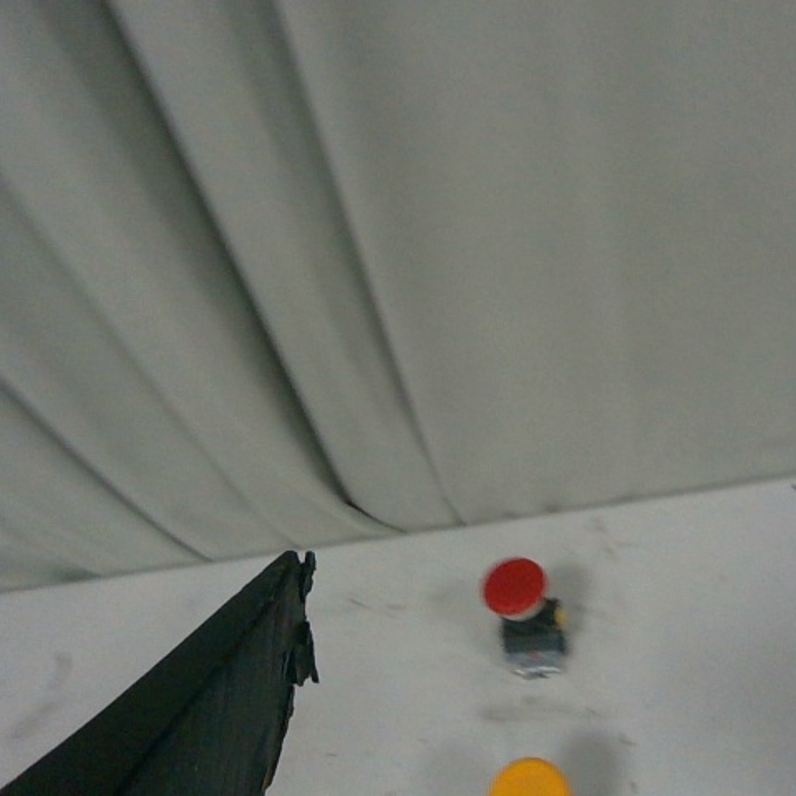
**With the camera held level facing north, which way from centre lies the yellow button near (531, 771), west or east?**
East

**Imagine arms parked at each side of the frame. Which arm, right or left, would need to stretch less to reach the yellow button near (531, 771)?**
Right

